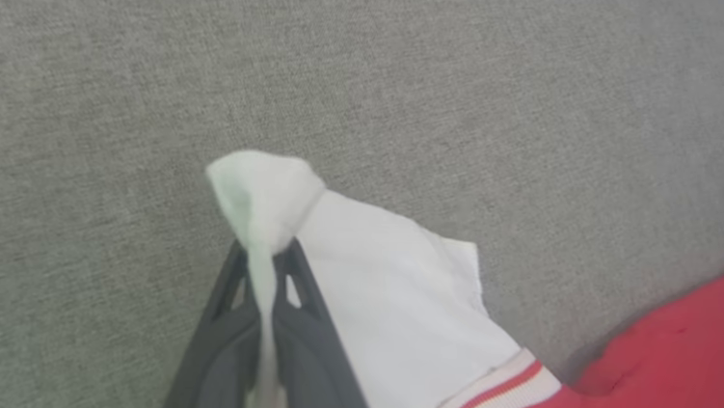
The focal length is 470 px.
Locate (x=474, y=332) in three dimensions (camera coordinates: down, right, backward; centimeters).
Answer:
(4.8, 4.2, -18.6)

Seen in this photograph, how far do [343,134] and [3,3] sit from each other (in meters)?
0.123

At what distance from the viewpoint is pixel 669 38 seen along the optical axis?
0.320 metres

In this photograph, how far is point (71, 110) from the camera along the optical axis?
0.448 feet

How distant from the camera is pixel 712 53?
345 millimetres

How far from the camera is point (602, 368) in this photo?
226mm

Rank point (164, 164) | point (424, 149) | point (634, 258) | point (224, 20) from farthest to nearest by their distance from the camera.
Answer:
point (634, 258), point (424, 149), point (224, 20), point (164, 164)

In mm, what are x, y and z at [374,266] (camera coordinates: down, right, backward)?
(22, 4, -171)

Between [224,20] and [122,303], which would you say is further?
[224,20]

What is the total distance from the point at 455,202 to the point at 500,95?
61mm

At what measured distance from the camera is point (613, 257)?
0.811 ft

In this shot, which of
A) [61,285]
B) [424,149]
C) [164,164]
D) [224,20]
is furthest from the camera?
[424,149]

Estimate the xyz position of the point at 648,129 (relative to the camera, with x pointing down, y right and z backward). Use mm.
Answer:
(-41, 154, -284)

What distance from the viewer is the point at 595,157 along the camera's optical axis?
0.836ft

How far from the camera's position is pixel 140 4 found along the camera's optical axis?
0.156 metres

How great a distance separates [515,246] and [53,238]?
0.585 ft

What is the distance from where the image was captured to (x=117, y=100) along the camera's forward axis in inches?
5.69

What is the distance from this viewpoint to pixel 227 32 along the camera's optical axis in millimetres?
170

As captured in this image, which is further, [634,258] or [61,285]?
[634,258]

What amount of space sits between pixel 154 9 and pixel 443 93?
12.2 centimetres

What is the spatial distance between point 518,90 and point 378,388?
154mm

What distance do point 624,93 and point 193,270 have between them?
251mm

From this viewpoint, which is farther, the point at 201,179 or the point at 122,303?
the point at 201,179
